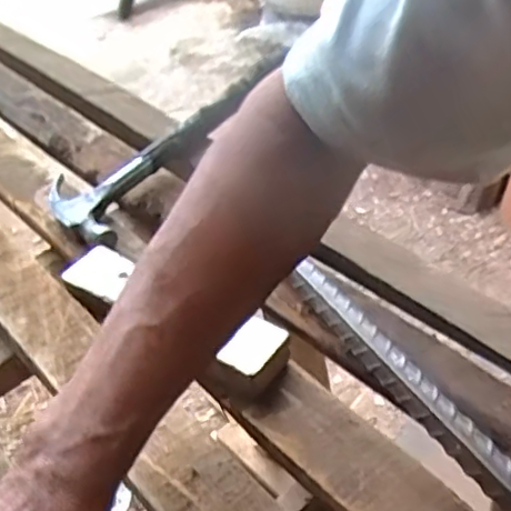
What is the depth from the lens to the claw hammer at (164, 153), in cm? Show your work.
Edge pixels: (276, 50), (94, 245)
Real span across the view ≈ 28.0 cm
Span in pixels = √((276 − 94)² + (245 − 50)²) = 267 px
Focal length ≈ 670 px
Depth = focal length × real span / span in pixels = 670 × 28.0 / 267 = 70.3 cm
